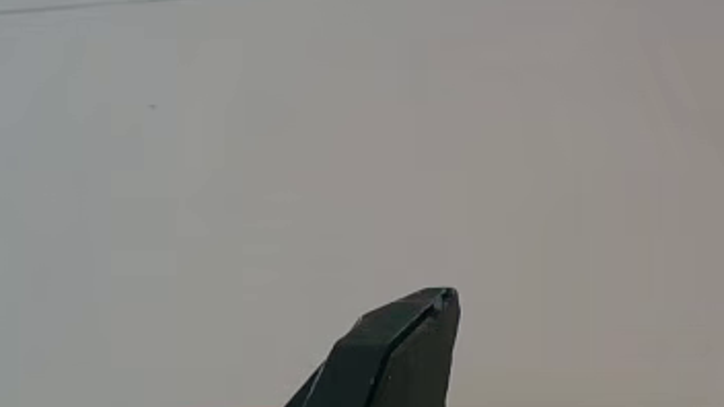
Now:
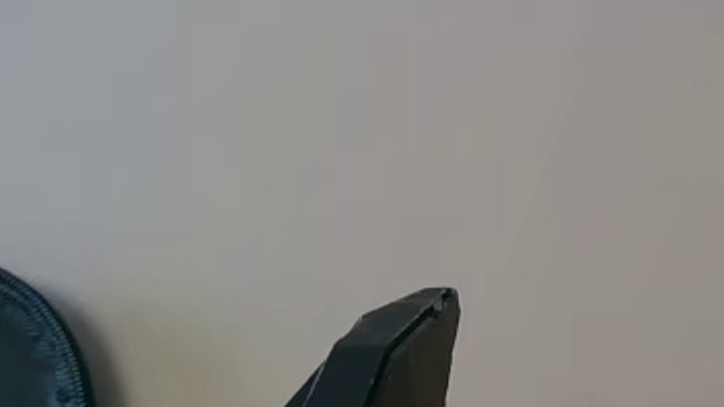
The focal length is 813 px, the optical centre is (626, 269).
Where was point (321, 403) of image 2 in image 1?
on the gripper
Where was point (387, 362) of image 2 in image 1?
on the gripper
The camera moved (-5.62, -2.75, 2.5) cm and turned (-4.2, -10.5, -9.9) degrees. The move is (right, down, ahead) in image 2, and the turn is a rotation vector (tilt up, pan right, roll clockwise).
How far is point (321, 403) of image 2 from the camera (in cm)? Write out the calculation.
Same point in image 1: it moves with the camera, so can't triangulate
Estimated depth: about 8.5 cm
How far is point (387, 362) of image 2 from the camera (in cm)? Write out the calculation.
Same point in image 1: it moves with the camera, so can't triangulate
Estimated depth: about 9.2 cm
